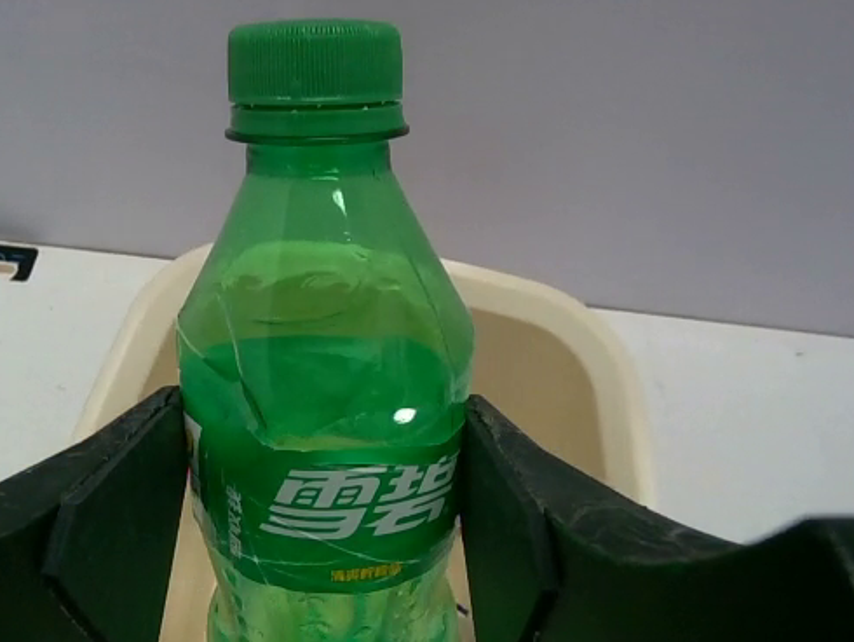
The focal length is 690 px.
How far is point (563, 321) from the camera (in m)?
0.276
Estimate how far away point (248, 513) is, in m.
0.126
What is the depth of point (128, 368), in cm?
26.2
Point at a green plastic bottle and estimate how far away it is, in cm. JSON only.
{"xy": [323, 395], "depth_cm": 11.8}
